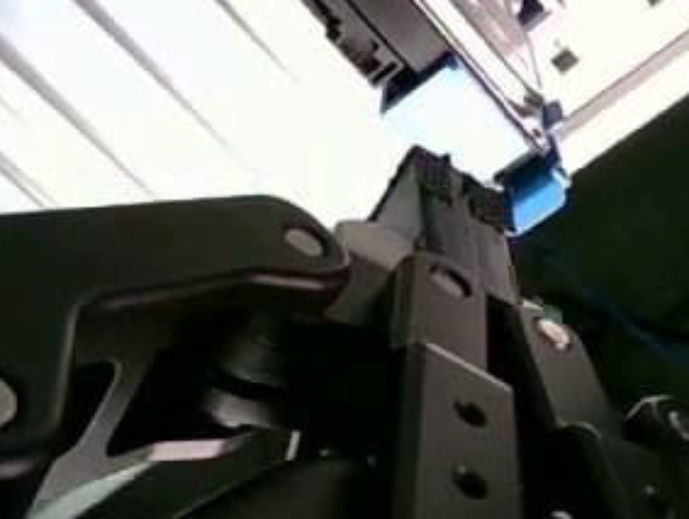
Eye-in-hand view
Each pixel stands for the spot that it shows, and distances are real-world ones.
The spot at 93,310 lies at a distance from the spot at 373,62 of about 12.7 cm.
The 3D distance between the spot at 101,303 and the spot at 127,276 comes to 0.5 cm.
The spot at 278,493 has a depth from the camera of 8.3 cm.
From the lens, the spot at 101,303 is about 8.8 cm away.
